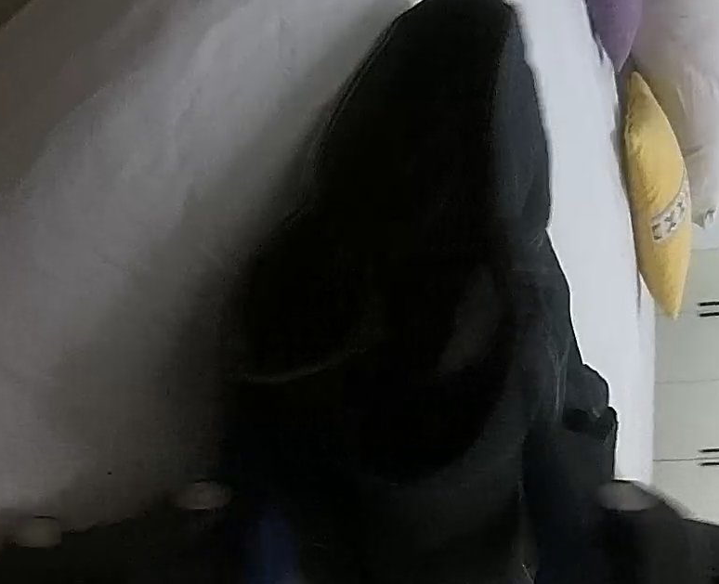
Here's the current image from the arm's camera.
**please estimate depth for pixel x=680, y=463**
2714 mm

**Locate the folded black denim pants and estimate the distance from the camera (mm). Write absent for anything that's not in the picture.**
x=434, y=293, 121 mm

